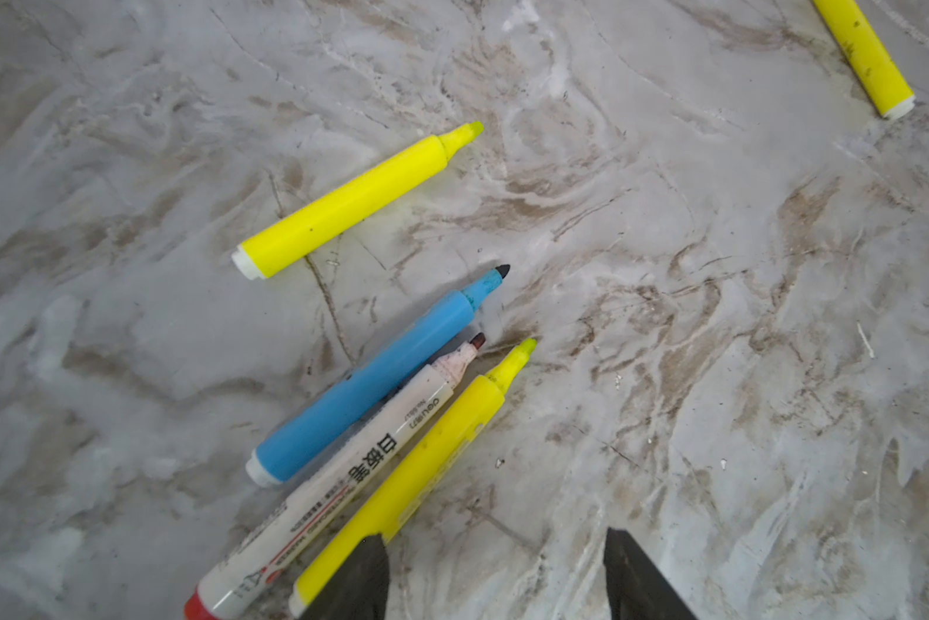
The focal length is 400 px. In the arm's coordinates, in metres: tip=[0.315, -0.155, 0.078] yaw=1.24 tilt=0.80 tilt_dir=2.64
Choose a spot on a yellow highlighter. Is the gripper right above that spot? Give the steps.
Yellow highlighter: pixel (419, 469)
Spot straight below the gripper: (467, 527)
Offset right in the image ≈ -0.020 m
Offset up in the image ≈ 0.021 m
Image right, in the arm's axes = (cos(yaw), sin(yaw)) = (cos(1.24), sin(1.24)) = (0.325, 0.946)
Image up, in the arm's axes = (-sin(yaw), cos(yaw)) = (-0.946, 0.325)
Move = offset right × image right + offset up × image up = -0.020 × (0.325, 0.946) + 0.021 × (-0.946, 0.325) = (-0.026, -0.012) m
Target = tip + move = (0.315, -0.155) + (-0.026, -0.012) = (0.289, -0.167) m
Distance to move = √((-0.026)² + (-0.012)²) = 0.029 m
Lined up (within 0.02 m)? 0.029 ≥ 0.02, so no
